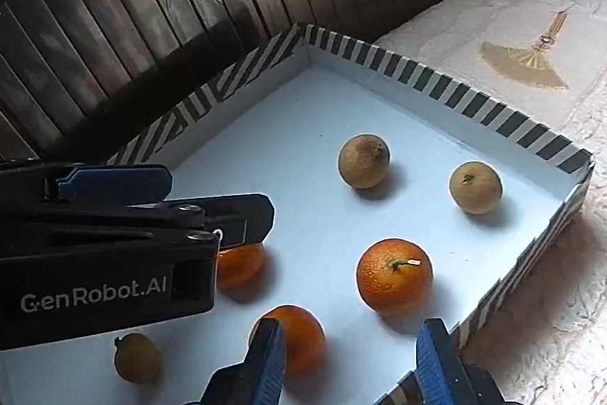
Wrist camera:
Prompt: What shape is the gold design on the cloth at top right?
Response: a hand fan shape

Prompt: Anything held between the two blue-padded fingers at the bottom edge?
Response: no, nothing gripped

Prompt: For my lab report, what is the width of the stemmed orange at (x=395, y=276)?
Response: 3.1 centimeters

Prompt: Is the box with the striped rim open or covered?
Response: open

